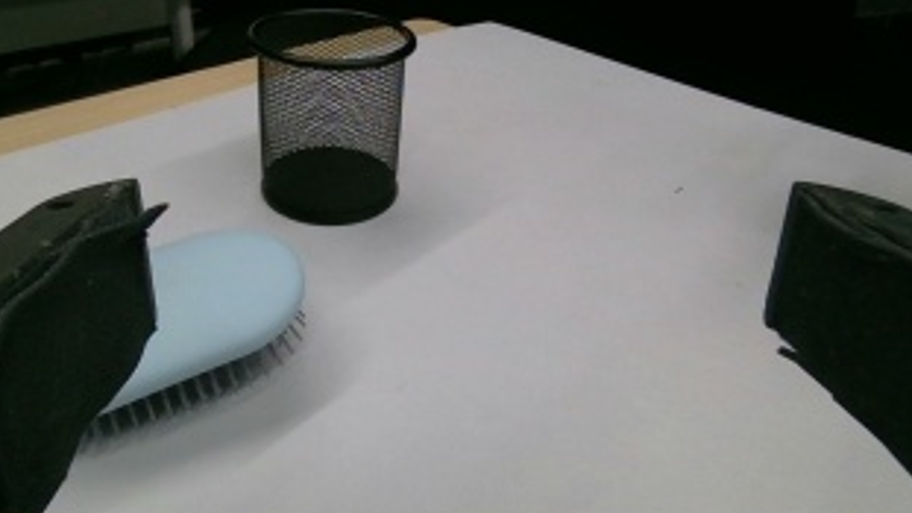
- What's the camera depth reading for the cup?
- 324mm
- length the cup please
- 126mm
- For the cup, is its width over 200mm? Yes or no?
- No
